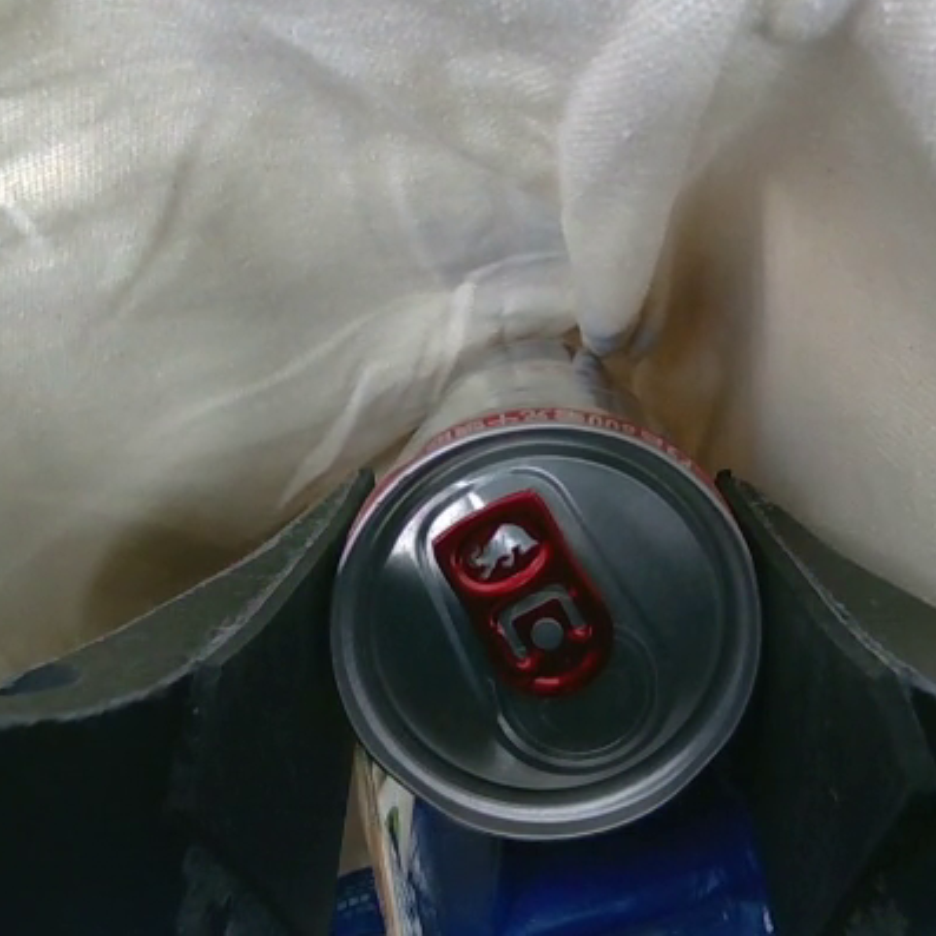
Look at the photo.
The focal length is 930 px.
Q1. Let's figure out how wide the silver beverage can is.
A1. 49 millimetres

